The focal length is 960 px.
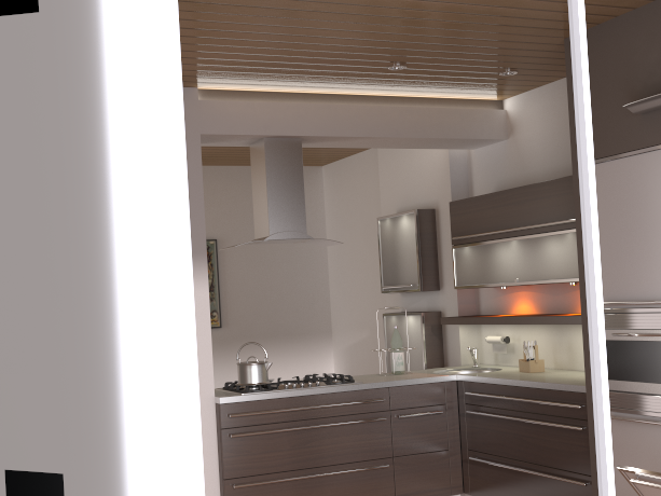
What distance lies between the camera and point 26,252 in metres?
1.77

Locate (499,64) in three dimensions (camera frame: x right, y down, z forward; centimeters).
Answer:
(95, -104, 547)

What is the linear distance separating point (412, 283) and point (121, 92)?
17.4ft

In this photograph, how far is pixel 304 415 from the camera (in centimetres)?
562

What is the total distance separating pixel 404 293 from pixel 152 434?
5.71m

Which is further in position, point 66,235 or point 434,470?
point 434,470

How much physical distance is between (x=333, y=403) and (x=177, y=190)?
390 centimetres

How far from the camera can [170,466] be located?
6.15 ft

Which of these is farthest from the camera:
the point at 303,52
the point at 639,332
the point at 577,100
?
the point at 303,52

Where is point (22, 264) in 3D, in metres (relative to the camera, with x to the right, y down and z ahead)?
(-0.57, 0.03, 1.76)

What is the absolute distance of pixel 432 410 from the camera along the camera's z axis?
5.99m

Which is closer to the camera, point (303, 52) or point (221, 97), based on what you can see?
point (303, 52)

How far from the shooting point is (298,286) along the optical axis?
894cm

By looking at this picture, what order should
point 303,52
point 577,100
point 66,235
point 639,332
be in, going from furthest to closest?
point 303,52 > point 639,332 > point 577,100 > point 66,235

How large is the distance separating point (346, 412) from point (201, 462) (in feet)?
12.7

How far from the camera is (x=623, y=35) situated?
182 inches

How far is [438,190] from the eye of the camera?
7.00 metres

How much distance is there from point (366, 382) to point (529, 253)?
1264 mm

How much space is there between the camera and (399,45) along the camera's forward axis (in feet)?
16.2

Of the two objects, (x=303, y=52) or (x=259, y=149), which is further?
(x=259, y=149)

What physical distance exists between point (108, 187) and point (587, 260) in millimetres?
1220

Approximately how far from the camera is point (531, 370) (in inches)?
233

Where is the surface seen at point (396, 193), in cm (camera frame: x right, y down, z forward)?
(52, -43, 756)
